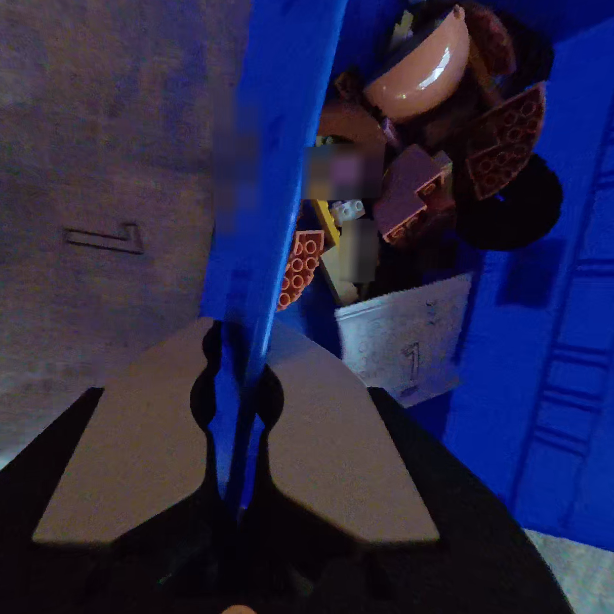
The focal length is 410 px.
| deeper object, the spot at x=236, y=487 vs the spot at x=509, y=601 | spot at x=236, y=487 |
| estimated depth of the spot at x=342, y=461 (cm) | 7.5 |
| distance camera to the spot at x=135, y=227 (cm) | 20.8 |
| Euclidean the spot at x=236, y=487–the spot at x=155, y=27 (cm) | 22.5 |
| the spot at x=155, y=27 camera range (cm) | 21.3 |
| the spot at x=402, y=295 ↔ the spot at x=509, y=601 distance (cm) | 16.5 |
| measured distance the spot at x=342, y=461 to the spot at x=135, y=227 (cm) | 17.9 |
